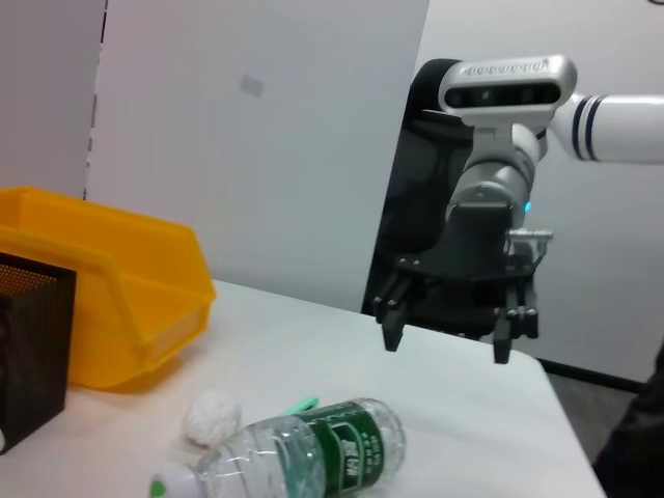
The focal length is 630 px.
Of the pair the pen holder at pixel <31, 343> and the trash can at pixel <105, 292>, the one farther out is the trash can.
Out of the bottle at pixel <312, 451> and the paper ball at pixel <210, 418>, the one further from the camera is the paper ball.
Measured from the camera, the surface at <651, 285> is two hundred seventy-one centimetres away.
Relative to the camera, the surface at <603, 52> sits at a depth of two hundred forty-seven centimetres.
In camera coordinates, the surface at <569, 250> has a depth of two hundred sixty-eight centimetres.
